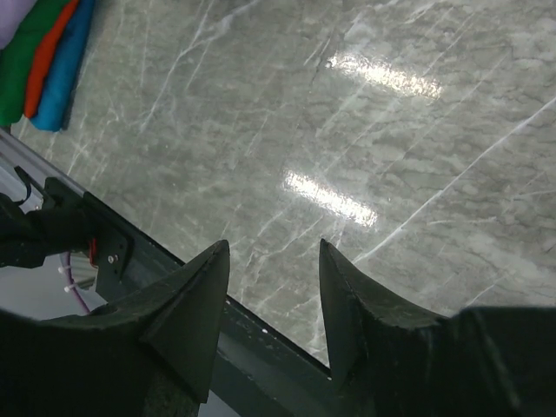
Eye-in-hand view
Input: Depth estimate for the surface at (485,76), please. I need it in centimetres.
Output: 23.6
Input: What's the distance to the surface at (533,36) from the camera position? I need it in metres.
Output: 0.221
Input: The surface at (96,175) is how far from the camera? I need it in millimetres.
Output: 467
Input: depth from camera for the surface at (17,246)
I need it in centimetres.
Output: 37.9
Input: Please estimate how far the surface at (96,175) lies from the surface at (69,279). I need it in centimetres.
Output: 17.7
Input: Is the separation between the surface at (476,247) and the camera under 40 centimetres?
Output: Yes.
